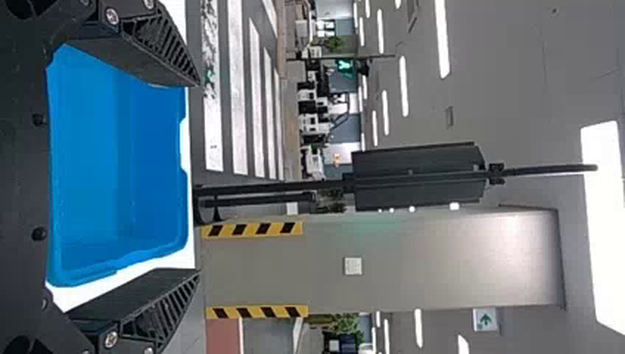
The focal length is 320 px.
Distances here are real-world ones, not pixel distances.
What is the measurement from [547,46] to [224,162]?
9.409ft

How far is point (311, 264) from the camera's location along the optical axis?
2.438 meters

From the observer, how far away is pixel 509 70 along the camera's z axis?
9.510ft

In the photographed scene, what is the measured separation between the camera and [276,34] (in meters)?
6.578

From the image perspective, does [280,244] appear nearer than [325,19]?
Yes

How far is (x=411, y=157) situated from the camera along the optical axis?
178.2 centimetres

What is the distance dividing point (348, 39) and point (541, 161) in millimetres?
5969

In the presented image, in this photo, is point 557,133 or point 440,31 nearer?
point 557,133

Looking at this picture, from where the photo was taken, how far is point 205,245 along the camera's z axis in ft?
8.197

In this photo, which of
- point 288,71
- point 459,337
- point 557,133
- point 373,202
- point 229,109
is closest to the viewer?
point 373,202

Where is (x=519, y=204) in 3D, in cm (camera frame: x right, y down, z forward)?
(178.4, 25.4, 280.7)

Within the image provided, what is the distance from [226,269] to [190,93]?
138.3cm

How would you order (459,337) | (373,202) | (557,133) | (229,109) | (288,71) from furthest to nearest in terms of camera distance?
(288,71), (459,337), (229,109), (557,133), (373,202)

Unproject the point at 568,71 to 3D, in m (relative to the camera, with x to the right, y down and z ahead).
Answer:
(1.722, -0.715, 2.179)

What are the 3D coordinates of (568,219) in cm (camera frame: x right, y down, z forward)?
(175.7, 30.5, 222.2)

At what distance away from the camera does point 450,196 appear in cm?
178.5

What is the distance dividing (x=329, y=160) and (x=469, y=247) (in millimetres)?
6470

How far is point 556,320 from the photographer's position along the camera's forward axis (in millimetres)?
2393

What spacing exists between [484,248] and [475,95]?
6.475 feet

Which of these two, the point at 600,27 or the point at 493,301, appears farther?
the point at 493,301

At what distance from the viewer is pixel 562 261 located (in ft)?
7.556

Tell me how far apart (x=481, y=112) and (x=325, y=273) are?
2473 millimetres

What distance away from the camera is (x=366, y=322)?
7.701 metres
